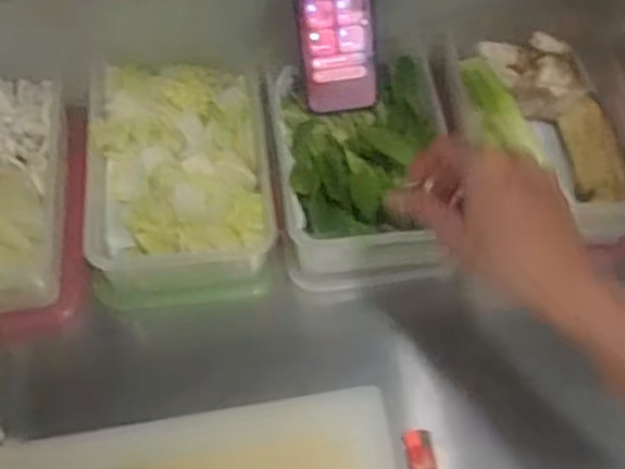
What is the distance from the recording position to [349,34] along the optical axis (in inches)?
29.98

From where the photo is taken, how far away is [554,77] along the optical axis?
2.522 ft

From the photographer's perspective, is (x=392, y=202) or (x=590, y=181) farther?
(x=590, y=181)

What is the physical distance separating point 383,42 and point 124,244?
32.4 cm

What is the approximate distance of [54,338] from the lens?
735 millimetres

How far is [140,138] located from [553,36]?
0.432m

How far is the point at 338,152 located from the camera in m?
0.771

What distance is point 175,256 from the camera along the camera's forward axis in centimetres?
70.5

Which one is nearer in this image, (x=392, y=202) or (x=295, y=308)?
(x=392, y=202)

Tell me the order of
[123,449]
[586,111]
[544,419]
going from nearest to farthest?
[123,449]
[544,419]
[586,111]

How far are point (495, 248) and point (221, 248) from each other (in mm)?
306

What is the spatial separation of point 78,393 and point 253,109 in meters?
0.321

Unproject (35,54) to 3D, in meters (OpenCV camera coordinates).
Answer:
(-0.271, -0.176, 0.769)

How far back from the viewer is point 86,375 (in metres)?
0.753

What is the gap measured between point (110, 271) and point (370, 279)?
9.12 inches

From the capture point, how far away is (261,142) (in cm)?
73.9

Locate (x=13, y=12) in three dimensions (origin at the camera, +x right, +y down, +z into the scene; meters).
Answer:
(-0.280, -0.208, 0.735)

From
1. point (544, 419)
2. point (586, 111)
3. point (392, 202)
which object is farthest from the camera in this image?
point (586, 111)

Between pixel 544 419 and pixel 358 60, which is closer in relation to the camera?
pixel 544 419

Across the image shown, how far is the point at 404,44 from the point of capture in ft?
2.640

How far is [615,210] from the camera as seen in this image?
0.702 m

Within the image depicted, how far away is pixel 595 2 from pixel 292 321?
0.443 m

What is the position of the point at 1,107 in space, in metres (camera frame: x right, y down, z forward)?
(-0.293, -0.120, 0.745)
